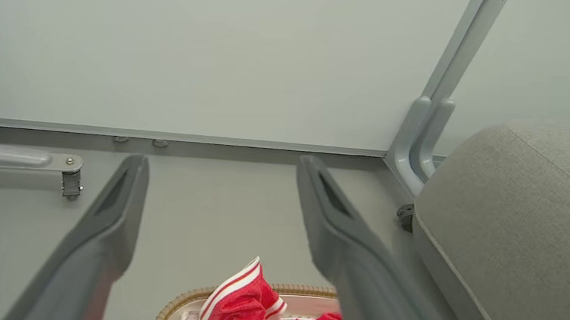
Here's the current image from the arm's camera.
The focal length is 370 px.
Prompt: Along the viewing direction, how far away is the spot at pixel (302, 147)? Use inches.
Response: Close to 35.5in.

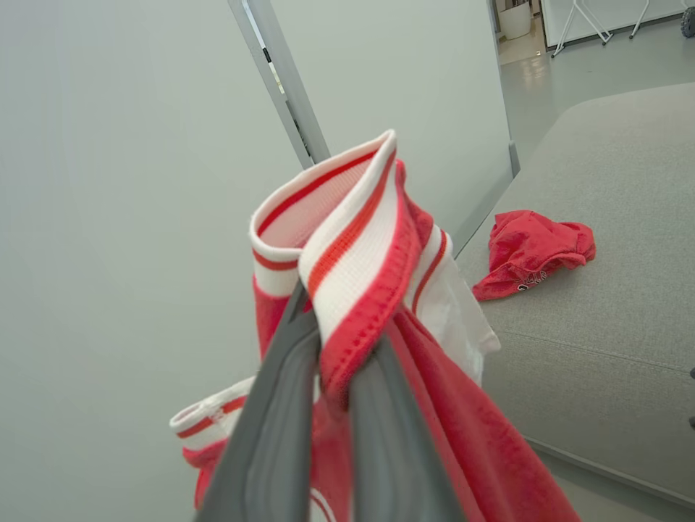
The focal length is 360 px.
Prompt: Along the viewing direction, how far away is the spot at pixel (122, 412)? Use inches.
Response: Close to 20.2in.

